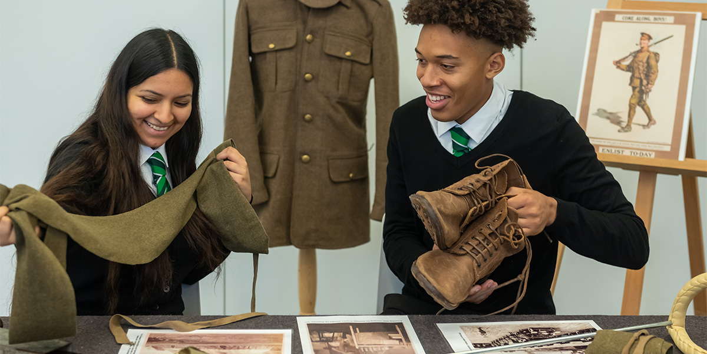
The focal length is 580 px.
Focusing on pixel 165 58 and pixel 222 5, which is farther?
pixel 222 5

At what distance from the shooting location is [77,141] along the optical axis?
4.39 feet

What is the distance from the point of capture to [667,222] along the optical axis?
2750 millimetres

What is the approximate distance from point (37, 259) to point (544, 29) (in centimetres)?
233

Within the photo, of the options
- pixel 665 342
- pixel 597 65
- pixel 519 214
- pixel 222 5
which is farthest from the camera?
pixel 222 5

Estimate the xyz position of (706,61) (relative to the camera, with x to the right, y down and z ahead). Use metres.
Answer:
(1.55, -0.51, 2.57)

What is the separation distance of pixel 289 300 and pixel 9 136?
1.46 metres

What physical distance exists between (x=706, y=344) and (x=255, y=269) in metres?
0.93

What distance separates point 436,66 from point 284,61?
2.92 feet

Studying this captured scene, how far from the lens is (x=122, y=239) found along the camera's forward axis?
1129 millimetres

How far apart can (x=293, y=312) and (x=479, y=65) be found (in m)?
1.87

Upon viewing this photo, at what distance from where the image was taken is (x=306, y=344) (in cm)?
108

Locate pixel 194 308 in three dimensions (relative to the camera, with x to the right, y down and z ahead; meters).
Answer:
(-0.41, 0.34, 1.52)

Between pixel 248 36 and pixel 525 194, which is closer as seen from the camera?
pixel 525 194

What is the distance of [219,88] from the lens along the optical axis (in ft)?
8.59

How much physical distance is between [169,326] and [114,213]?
334 mm

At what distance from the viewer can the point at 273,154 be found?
219 cm

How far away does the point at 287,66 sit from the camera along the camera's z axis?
214cm

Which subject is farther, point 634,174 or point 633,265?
point 634,174

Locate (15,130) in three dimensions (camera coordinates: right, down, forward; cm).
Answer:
(-149, -20, 257)

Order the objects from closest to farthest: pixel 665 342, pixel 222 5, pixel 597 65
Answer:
pixel 665 342 → pixel 597 65 → pixel 222 5

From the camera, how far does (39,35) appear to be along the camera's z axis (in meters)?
2.54

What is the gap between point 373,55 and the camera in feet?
7.20
